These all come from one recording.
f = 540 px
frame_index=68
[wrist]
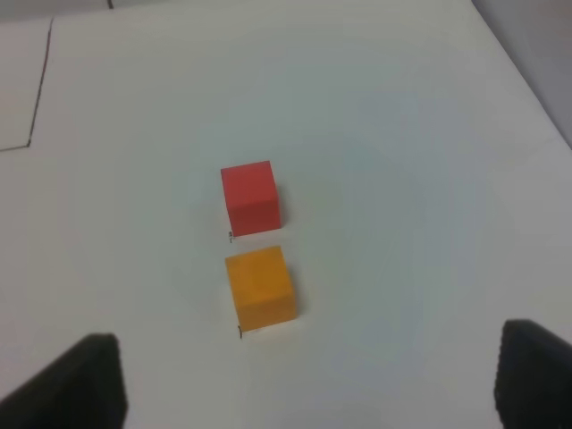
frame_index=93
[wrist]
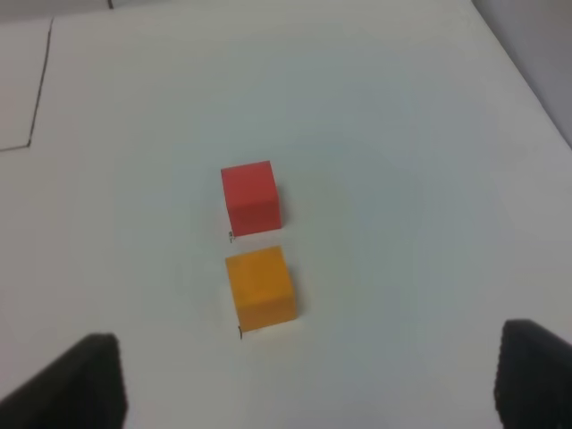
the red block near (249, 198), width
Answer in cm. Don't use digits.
Four centimetres.
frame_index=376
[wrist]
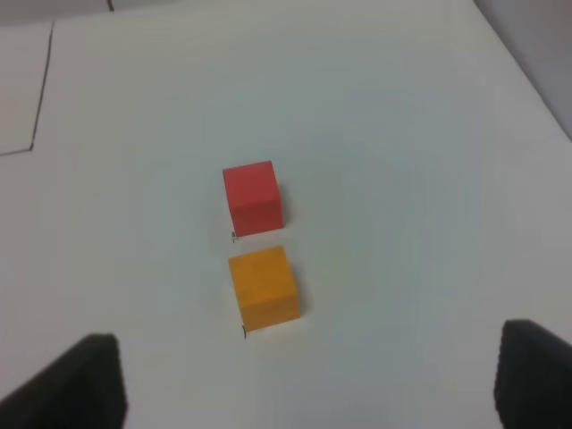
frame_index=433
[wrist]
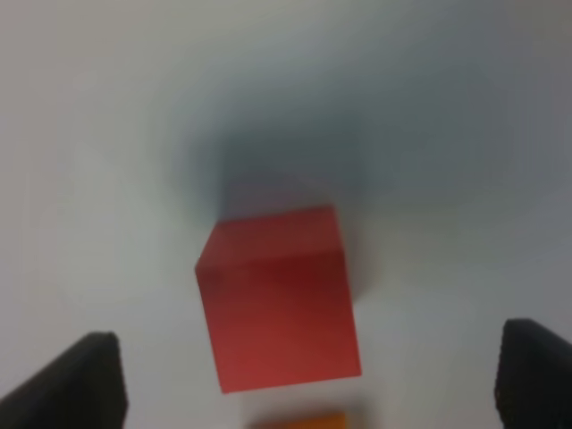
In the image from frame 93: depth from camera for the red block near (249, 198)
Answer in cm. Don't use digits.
Forty-two centimetres.
